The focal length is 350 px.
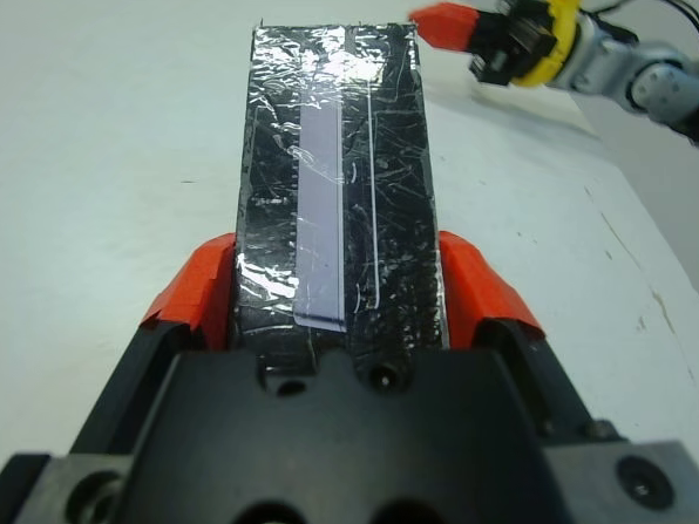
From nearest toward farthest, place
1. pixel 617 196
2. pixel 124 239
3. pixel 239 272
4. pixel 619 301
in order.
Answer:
pixel 239 272, pixel 124 239, pixel 619 301, pixel 617 196

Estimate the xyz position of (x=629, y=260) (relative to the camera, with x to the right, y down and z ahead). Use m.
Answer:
(0.169, -0.001, 0.218)

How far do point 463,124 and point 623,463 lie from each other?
28.1 cm

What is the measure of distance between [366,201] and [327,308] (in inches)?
1.40

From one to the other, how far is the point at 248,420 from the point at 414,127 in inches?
4.04

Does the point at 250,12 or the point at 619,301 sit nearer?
the point at 619,301

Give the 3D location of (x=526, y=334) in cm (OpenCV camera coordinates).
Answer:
(3.9, 1.6, 7.9)

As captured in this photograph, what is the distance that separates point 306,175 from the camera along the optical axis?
0.112 m

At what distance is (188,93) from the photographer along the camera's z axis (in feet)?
0.700

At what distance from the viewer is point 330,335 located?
95 mm

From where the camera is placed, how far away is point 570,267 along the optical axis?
0.198 meters

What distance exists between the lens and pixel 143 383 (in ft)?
0.214

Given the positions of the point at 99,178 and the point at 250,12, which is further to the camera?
the point at 250,12

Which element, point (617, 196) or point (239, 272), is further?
point (617, 196)

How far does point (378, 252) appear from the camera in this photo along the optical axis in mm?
103

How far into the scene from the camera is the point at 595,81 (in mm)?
306

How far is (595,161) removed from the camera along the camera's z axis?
308 millimetres

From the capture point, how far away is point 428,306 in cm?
9.8

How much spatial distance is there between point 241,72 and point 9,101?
133 mm

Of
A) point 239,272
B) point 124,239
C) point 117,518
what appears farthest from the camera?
point 124,239

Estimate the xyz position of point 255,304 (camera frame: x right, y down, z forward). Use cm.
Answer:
(-2.7, 1.2, 9.8)

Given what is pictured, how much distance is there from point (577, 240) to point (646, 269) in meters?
0.046

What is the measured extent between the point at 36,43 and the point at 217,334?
25.0 centimetres
